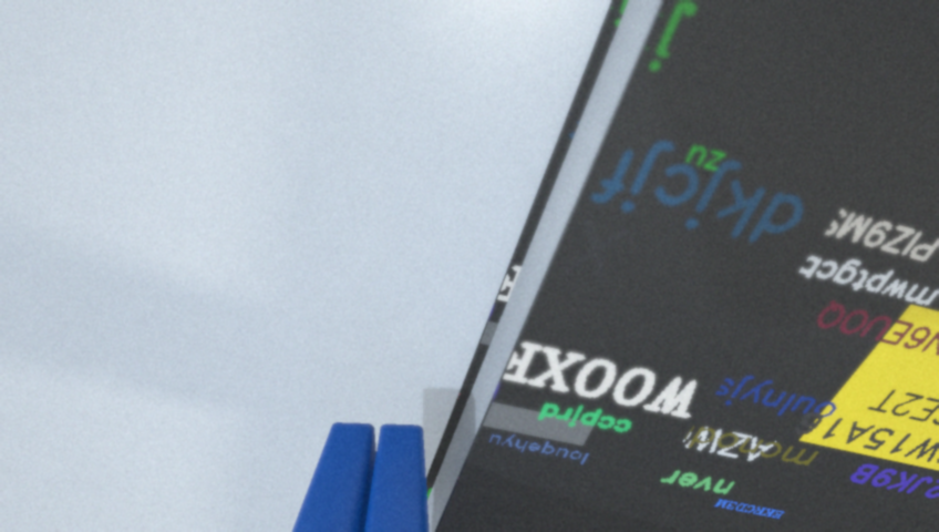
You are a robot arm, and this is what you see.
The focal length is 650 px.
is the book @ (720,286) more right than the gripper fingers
yes
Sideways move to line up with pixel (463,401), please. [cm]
1.2 to the right
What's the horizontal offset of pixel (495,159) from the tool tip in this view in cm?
1.6 to the right
